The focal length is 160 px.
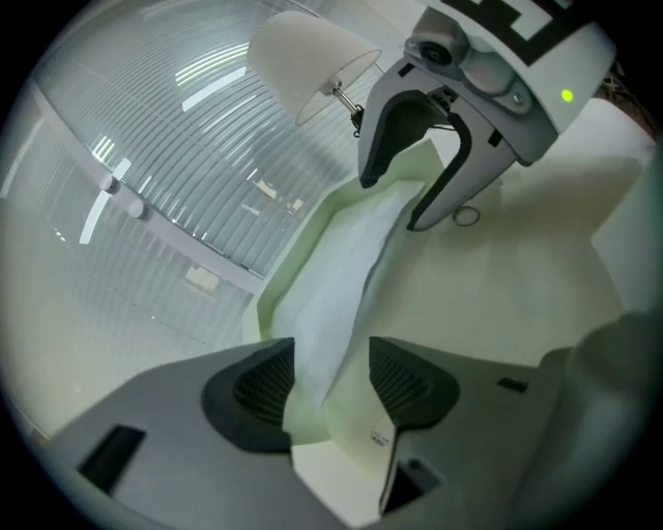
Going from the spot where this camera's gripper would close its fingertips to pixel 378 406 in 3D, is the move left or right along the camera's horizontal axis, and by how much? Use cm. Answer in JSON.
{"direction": "right", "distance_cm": 2.6}

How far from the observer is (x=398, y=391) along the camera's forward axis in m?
0.061

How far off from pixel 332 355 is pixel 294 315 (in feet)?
0.290

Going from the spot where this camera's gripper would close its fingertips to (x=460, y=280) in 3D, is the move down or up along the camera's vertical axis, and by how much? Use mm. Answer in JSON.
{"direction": "up", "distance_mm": 40}

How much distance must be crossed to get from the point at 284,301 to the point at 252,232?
0.149 meters

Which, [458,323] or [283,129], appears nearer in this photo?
[458,323]

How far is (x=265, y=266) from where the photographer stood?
0.301 metres

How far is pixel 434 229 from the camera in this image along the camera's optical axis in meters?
0.140

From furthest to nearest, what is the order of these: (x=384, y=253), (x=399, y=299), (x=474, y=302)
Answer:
(x=384, y=253) > (x=399, y=299) > (x=474, y=302)

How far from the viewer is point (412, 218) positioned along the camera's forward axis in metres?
0.120

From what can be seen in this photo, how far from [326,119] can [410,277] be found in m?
0.462

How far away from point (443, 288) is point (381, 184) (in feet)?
0.560

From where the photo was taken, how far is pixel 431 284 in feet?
0.390

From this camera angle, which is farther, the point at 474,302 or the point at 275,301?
the point at 275,301

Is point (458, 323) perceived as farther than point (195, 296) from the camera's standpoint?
No

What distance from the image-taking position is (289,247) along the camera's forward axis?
10.13 inches

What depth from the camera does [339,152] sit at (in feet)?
1.209

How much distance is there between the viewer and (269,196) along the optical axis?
11.49 inches

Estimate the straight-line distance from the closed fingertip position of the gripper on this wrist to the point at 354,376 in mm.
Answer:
51

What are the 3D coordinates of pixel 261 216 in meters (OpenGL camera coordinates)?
(-0.145, 0.092, -0.288)

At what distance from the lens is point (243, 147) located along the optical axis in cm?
24.8

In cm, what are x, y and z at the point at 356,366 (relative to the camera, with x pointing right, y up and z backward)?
(2.0, -9.4, -12.6)

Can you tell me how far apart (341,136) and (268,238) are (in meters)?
0.348

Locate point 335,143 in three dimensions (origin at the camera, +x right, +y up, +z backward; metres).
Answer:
(0.002, 0.322, -0.359)

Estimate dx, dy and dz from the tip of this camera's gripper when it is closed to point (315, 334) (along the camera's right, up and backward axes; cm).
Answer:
(-3.0, -3.0, -6.1)

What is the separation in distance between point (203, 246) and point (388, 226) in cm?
28.1

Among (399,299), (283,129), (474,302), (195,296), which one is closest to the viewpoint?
(474,302)
